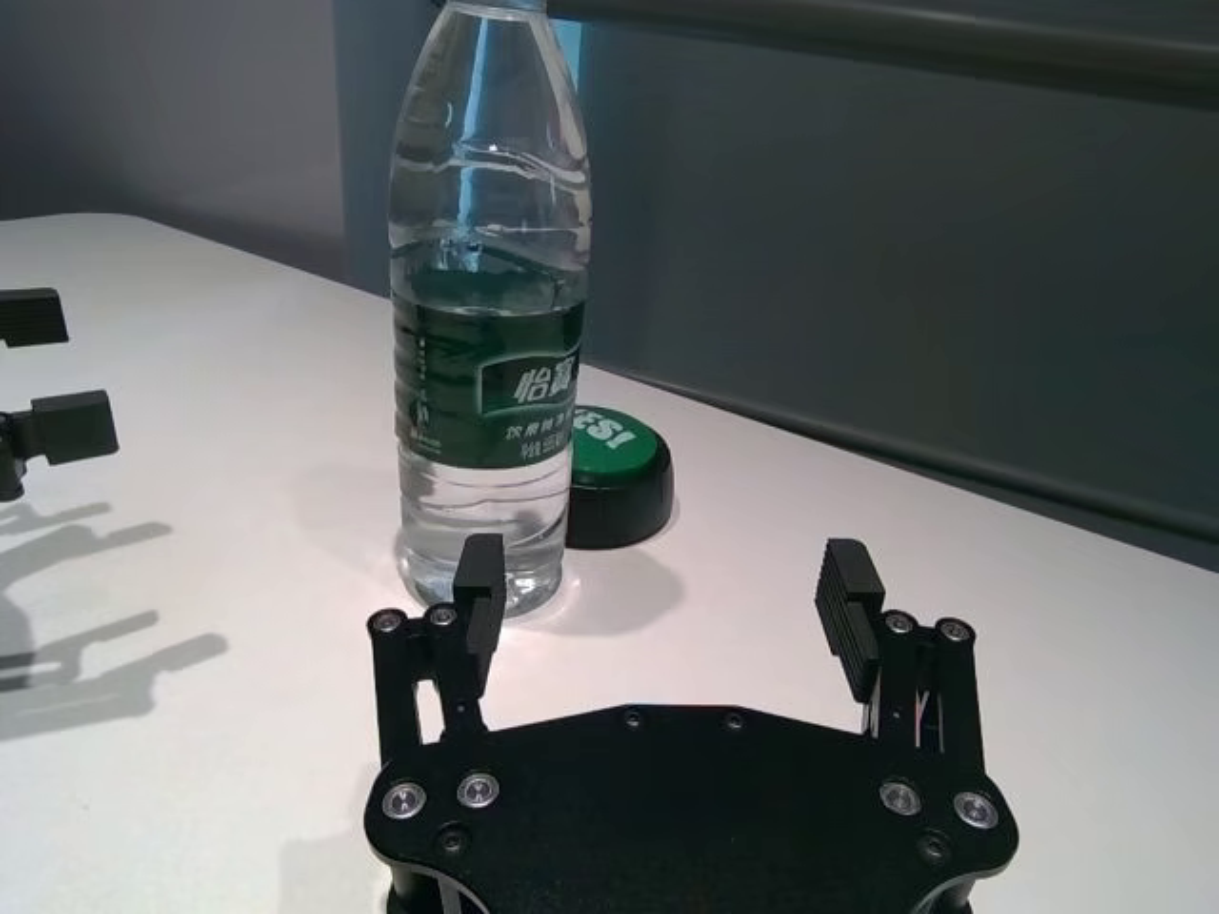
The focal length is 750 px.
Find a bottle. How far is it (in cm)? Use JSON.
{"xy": [488, 176], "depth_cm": 20.3}
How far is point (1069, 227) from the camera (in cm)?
73.9
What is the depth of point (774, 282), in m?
0.891
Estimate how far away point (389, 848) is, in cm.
9.9
